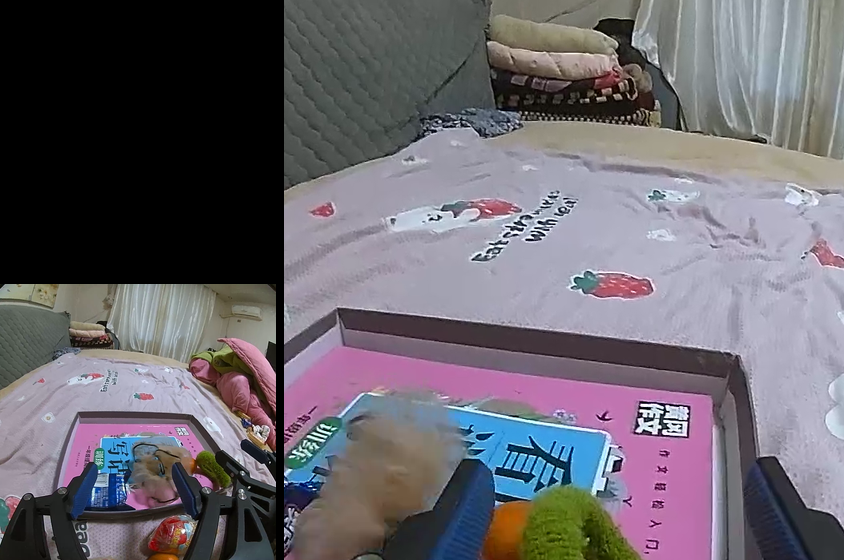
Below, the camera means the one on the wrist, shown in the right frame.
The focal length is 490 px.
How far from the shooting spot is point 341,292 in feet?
1.43

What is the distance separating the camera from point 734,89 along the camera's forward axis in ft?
8.04

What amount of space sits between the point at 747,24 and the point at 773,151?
143.9 centimetres

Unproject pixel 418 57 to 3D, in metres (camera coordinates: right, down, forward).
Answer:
(-0.456, -0.685, 1.354)

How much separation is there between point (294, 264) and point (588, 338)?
0.36 m

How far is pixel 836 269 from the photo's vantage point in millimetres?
504

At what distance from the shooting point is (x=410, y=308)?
0.42 meters

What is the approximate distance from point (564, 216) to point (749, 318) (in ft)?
0.98

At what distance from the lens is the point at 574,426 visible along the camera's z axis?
10.86 inches

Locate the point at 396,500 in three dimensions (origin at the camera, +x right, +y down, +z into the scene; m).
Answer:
(-0.058, 0.071, 0.146)

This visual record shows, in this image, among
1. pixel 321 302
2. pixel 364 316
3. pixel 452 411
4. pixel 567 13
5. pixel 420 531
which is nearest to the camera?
pixel 420 531

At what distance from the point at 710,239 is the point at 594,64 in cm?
146.2

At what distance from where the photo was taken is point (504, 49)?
1811mm

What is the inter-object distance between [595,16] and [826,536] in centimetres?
288.6

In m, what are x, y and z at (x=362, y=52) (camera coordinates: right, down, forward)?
(-0.536, -0.601, 1.114)

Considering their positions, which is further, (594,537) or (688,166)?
(688,166)

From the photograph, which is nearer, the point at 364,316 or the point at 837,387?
the point at 837,387

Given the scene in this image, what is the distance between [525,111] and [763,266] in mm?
1621

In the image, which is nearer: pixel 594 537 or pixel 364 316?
pixel 594 537

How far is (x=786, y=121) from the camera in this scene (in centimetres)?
244.6

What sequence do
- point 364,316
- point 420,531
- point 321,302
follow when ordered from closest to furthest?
point 420,531, point 364,316, point 321,302

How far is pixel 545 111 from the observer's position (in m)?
1.91

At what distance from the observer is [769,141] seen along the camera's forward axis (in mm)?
2502
